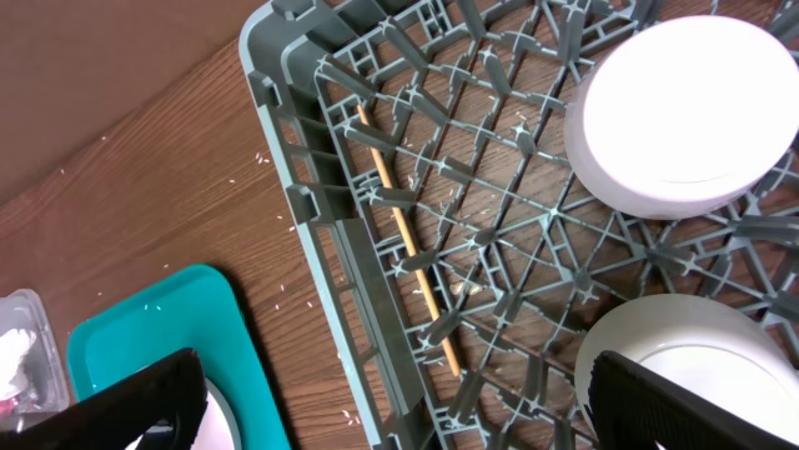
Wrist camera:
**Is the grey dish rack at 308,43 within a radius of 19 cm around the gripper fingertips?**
No.

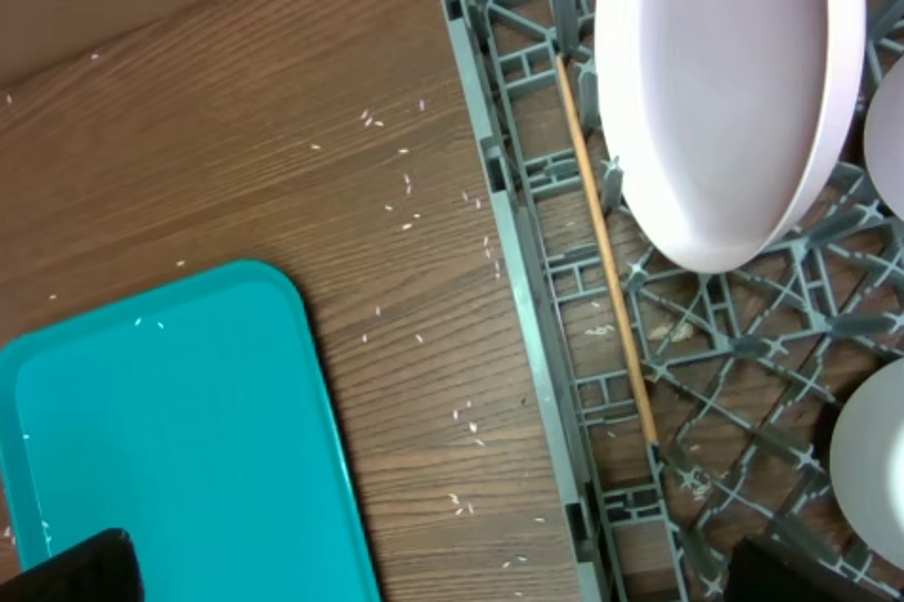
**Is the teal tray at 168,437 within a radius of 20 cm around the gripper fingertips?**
No.

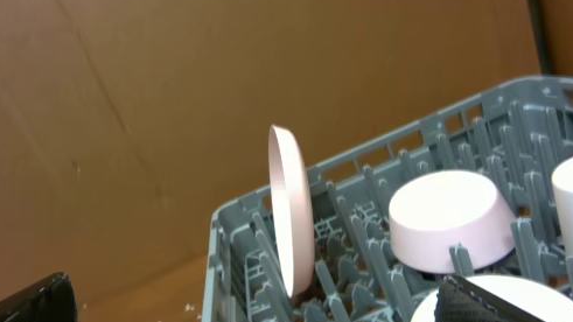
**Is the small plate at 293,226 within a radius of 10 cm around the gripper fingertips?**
No.

